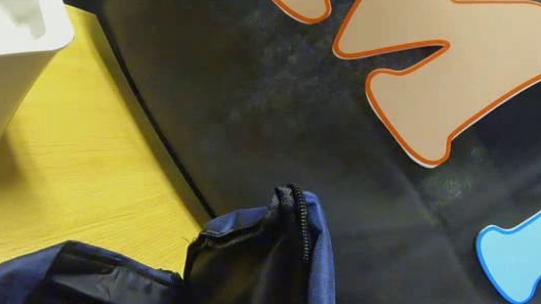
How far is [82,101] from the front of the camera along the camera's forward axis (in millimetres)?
476

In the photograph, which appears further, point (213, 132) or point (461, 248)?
point (213, 132)

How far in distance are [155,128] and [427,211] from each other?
0.52 meters

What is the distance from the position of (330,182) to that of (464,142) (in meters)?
0.19

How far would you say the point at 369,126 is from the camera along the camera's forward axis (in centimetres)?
41.3

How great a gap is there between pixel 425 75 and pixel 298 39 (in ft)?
0.57

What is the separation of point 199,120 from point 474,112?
40.9 centimetres

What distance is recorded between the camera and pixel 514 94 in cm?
31.7

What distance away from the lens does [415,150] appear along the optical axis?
0.40 m

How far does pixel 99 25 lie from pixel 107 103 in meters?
0.24

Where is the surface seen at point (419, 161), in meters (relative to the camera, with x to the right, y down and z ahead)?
(0.192, 0.010, 0.396)

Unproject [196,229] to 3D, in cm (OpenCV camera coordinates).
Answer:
(-13.4, 15.0, 55.4)

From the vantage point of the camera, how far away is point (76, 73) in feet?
1.62

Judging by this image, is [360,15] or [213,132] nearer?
[360,15]

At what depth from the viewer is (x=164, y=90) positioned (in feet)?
1.84

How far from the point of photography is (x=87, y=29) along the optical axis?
0.57 m

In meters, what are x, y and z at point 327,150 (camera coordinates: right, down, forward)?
(0.077, -0.002, 0.445)

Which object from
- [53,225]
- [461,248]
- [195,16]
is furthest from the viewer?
[195,16]

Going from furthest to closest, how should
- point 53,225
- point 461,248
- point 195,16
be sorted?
point 195,16
point 461,248
point 53,225

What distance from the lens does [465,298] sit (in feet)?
1.29

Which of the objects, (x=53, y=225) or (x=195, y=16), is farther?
(x=195, y=16)

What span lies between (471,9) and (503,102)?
0.14 metres

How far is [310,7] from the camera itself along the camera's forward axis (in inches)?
15.45
